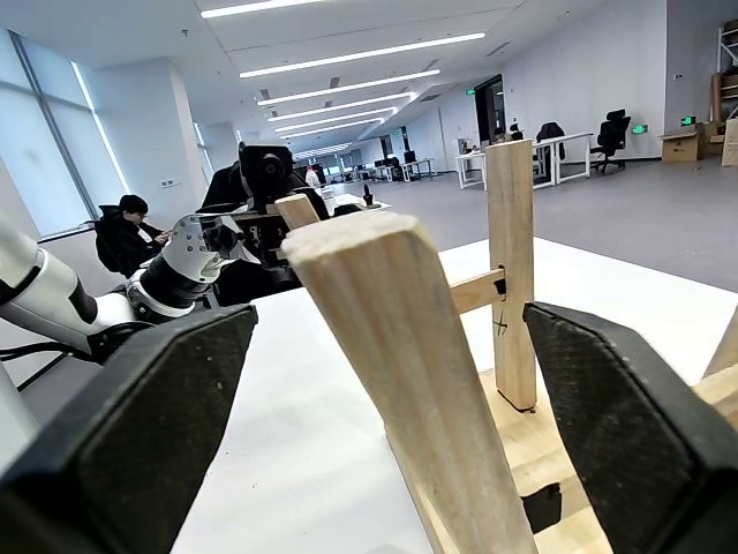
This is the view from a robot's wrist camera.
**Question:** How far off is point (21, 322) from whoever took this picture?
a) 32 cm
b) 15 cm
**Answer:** a

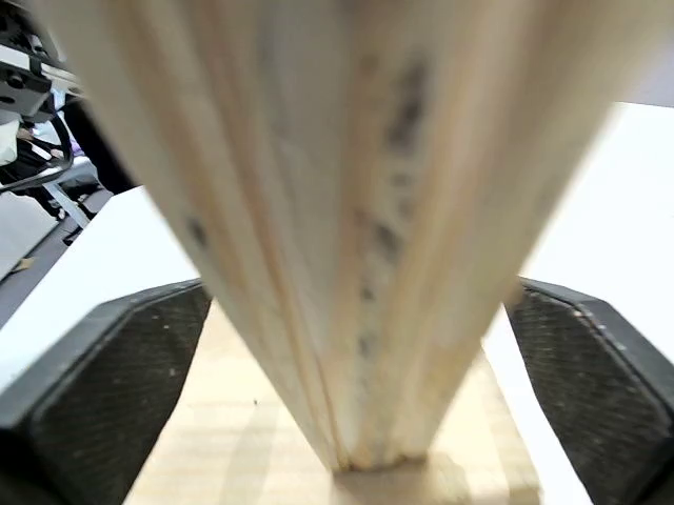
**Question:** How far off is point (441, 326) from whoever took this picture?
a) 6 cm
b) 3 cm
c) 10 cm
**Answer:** a

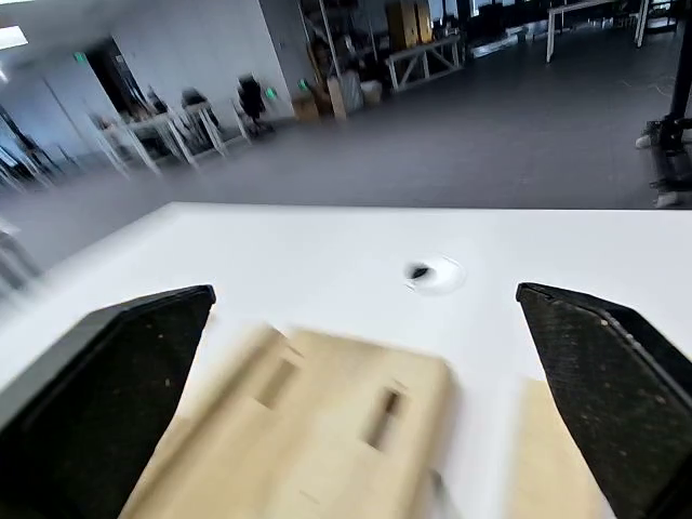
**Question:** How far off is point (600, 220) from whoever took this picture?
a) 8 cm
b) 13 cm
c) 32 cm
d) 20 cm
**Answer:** c

